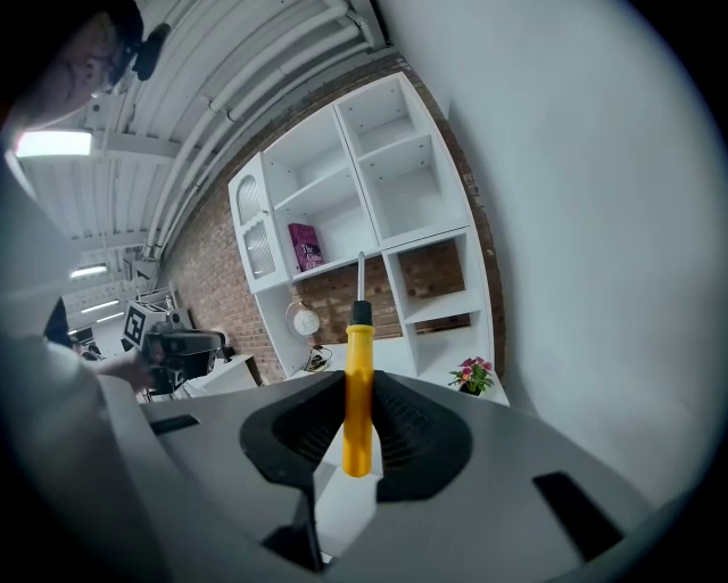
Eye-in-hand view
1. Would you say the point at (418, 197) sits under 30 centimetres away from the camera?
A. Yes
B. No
B
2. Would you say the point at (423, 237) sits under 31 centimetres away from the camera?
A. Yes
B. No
B
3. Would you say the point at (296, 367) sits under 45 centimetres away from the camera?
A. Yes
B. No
B
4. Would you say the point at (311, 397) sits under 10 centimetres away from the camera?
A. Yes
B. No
A
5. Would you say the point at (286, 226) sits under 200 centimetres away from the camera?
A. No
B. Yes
B
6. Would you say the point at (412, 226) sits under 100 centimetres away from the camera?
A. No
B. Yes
B
